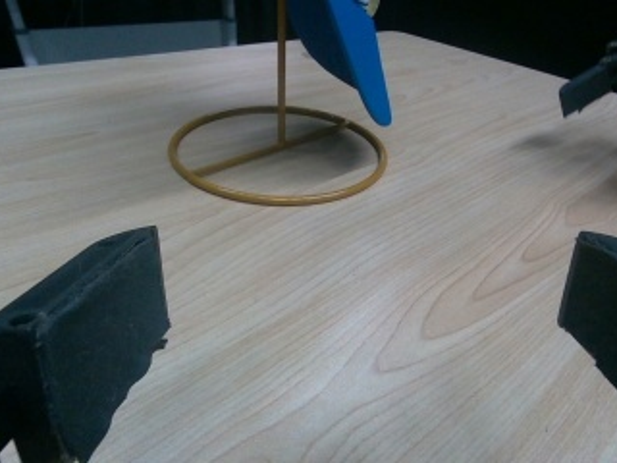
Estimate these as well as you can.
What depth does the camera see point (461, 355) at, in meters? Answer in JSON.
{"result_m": 0.171}
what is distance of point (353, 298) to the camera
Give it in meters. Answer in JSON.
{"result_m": 0.196}
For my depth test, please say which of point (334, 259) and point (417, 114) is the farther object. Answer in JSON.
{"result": "point (417, 114)"}
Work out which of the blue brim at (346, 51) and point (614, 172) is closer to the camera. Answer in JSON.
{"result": "blue brim at (346, 51)"}
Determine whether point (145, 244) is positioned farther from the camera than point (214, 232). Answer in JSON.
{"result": false}
